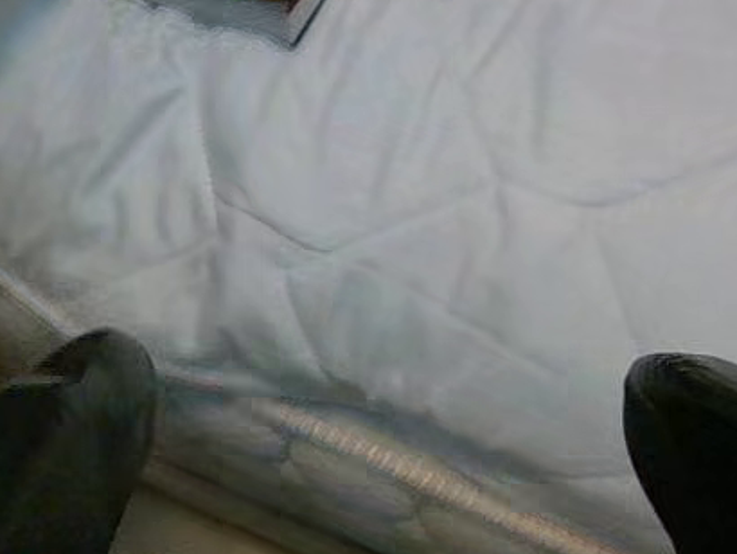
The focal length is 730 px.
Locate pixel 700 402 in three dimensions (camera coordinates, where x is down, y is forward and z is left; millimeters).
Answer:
(14, 83, -38)

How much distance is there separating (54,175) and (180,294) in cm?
8.2

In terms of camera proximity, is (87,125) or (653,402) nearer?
(653,402)

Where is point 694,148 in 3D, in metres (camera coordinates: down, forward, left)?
(-0.048, 0.276, -0.121)

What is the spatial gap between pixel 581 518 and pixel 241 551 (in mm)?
632

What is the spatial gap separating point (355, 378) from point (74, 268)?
138 mm

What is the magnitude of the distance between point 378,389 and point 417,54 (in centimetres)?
13.9

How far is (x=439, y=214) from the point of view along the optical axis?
276 mm

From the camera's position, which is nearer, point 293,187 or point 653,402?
point 653,402

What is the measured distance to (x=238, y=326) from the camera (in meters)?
0.29

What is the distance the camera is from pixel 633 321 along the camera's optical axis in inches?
10.12

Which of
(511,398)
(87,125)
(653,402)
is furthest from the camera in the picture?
(87,125)

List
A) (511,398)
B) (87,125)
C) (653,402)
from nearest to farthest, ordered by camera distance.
(653,402) < (511,398) < (87,125)

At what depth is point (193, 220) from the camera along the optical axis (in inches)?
11.75

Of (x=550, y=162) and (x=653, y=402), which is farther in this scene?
(x=550, y=162)

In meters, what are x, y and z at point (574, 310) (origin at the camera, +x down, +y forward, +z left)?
(0.012, 0.261, -0.073)

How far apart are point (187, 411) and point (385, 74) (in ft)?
0.62

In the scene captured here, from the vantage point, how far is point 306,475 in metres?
0.37

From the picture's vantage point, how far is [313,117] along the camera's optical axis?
0.30 meters

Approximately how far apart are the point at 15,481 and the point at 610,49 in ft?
0.95

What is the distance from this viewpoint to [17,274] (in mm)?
334

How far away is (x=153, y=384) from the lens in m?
0.10

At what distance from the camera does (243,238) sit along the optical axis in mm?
291
